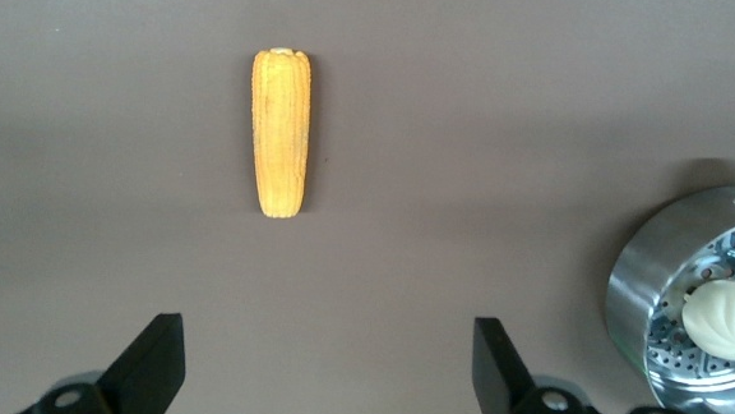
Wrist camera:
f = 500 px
Query: Using the wrist camera's axes, express the position of the corn located at (282,132) relative to the pale bun located at (726,317) as left/right, up/down and forward/back distances. [cm]
Result: 42.3 cm to the left, 17.8 cm up and 4.0 cm back.
Query: Does the corn have a width above 2.5 cm? Return a boolean.
Result: True
